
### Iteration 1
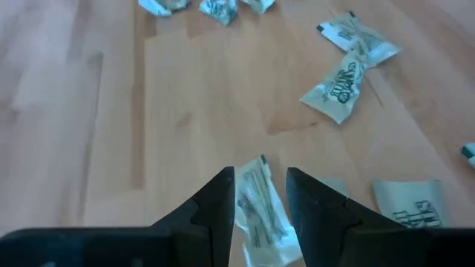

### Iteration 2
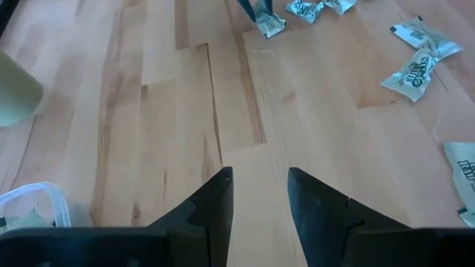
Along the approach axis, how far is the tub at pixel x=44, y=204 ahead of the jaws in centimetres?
10.2 cm.

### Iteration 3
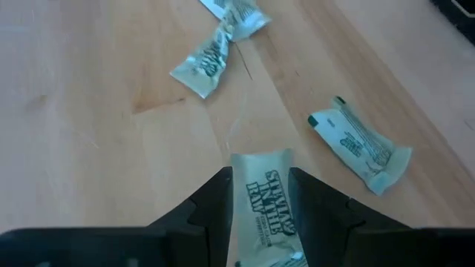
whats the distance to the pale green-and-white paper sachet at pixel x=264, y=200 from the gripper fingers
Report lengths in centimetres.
2.0 cm.
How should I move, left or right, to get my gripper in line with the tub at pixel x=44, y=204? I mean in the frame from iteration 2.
Left.

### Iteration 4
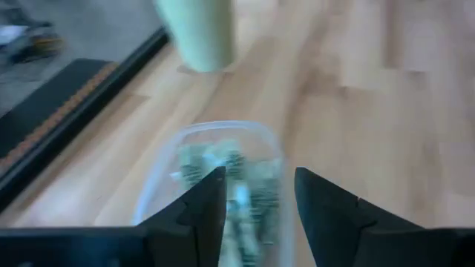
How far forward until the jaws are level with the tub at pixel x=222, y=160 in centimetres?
5.5 cm.
